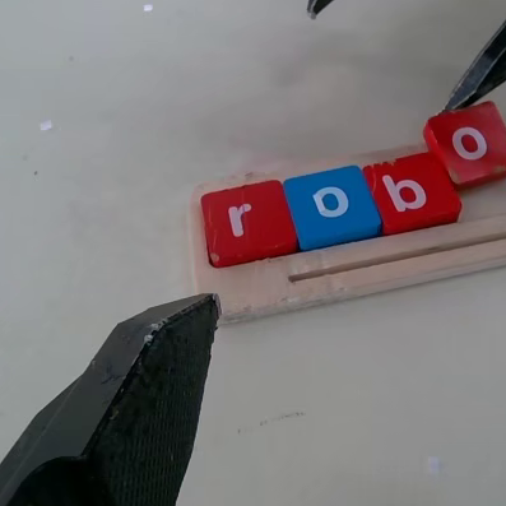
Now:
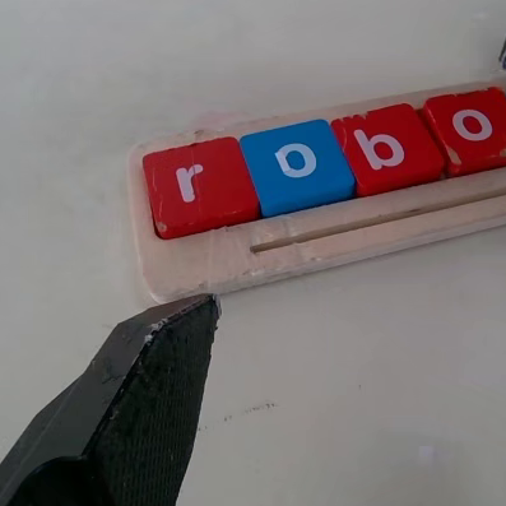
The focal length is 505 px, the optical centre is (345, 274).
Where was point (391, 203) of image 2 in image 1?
[413, 241]
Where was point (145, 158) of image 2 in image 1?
[203, 197]
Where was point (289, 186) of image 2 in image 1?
[324, 224]
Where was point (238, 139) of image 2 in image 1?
[282, 182]
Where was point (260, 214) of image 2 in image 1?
[298, 248]
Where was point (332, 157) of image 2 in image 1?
[362, 199]
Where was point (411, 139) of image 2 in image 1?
[432, 184]
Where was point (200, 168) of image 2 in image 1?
[249, 207]
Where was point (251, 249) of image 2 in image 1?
[289, 278]
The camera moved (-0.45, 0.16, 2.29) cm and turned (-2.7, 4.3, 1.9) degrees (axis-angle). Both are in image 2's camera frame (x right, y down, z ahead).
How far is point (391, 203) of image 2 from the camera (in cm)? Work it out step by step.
Same point in image 1: (413, 241)
Lens distortion: small
Corrected for the turn = (413, 241) rotated by (2.7, -4.3, -1.9) degrees = (373, 216)
Parallax in x = 373 − 391 = -18 px
Pixels from centre = 373 − 345 = 28 px
Depth = (focal length × move right − pixels from centre × move ahead) / parallax = (505 × (-0.45) − 28 × 2.29) / (-18) = (-227.25 − 64.12) / (-18) = -291.37 / (-18) = 16.2 cm
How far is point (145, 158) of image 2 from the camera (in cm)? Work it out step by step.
Same point in image 1: (203, 197)
Lens distortion: small
Corrected for the turn = (203, 197) rotated by (2.7, -4.3, -1.9) degrees = (157, 176)
Parallax in y = 176 − 158 = 18 px
Pixels from centre = 176 − 274 = -98 px
Depth = (focal length × move down − pixels from centre × move ahead) / parallax = (505 × 0.16 − (-98) × 2.29) / 18 = (80.8 − (-224.42)) / 18 = 305.22 / 18 = 17.0 cm
